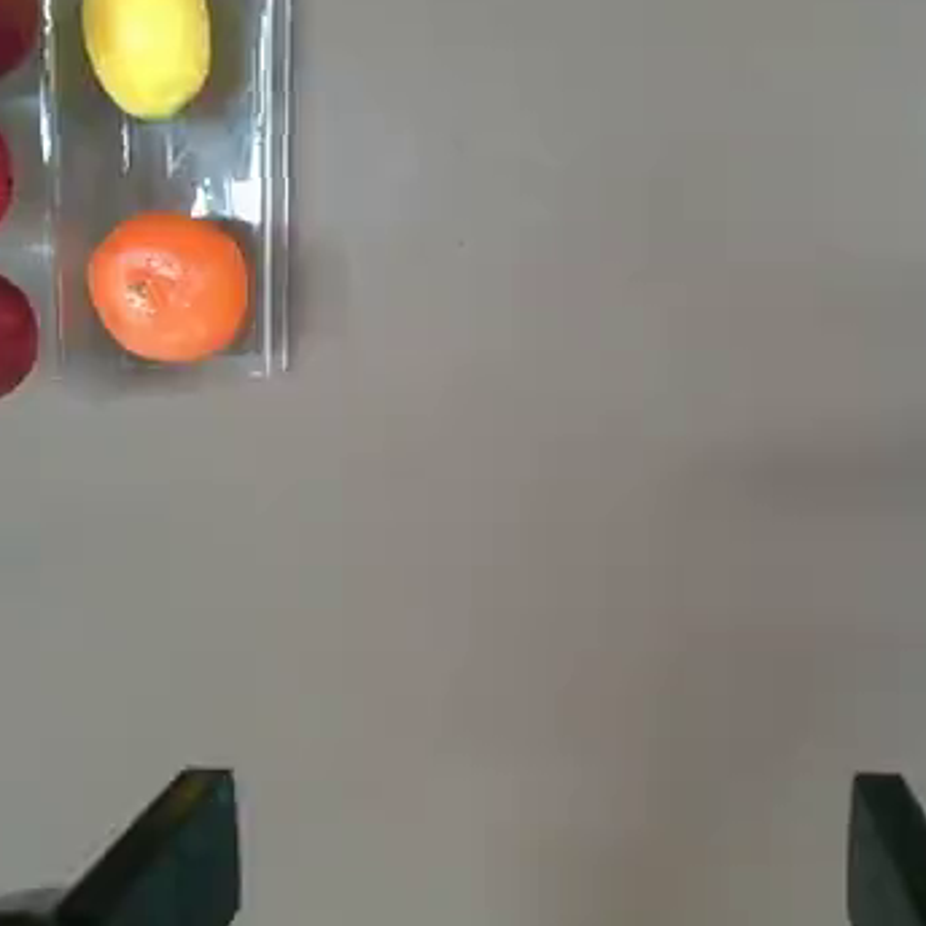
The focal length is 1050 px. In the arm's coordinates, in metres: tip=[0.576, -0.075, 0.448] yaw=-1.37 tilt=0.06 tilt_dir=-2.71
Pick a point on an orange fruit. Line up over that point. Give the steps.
Orange fruit: at (165, 281)
Going straight down, the gripper lands at: (592, 399)
Error right in the picture ≈ -0.201 m
Error up in the picture ≈ 0.070 m
Picture right, in the arm's axes = (cos(yaw), sin(yaw)) = (cos(-1.37), sin(-1.37)) = (0.199, -0.980)
Picture up, in the arm's axes = (-sin(yaw), cos(yaw)) = (0.980, 0.199)
Move = error right * picture right + error up * picture up = -0.201 * (0.199, -0.980) + 0.070 * (0.980, 0.199) = (0.029, 0.211) m
Target = tip + move = (0.576, -0.075) + (0.029, 0.211) = (0.605, 0.136) m
Length of the move = sqrt(0.029^2 + 0.211^2) = 0.213 m
Lined up before moving (within 0.02 m)? 0.213 >= 0.02, so no
